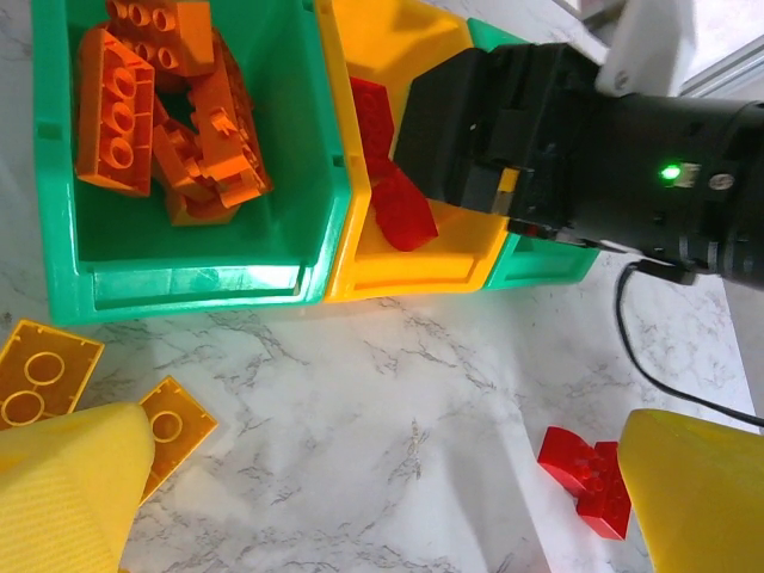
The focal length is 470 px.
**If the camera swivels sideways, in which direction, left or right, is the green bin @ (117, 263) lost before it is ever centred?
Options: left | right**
right

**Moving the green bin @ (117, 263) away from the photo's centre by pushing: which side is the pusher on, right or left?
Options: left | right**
right

